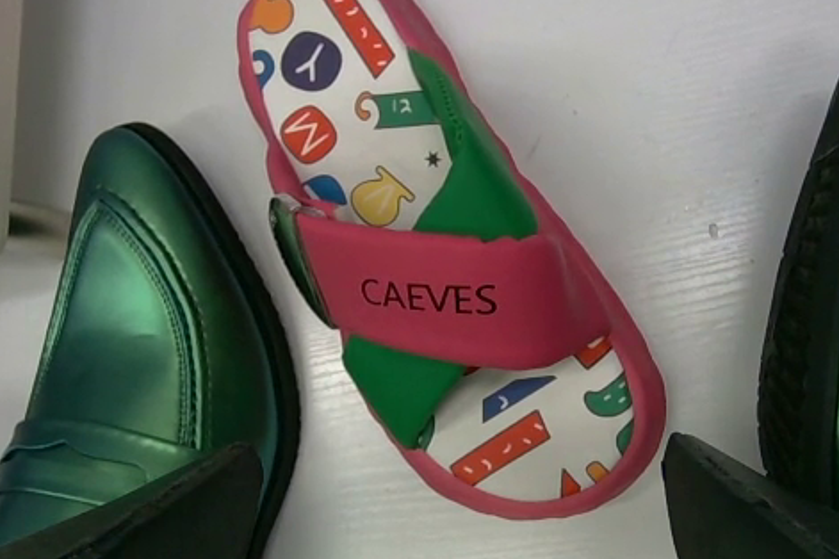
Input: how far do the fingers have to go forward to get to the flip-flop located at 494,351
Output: 6.5 cm.
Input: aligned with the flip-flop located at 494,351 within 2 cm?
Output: Nope.
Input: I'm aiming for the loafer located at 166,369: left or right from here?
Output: Left.
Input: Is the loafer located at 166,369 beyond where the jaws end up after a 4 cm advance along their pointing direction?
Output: Yep.
